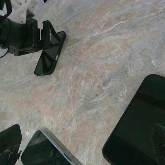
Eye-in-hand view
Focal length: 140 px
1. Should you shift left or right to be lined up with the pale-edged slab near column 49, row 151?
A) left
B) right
A)
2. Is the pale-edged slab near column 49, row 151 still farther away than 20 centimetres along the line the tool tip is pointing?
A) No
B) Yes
A)
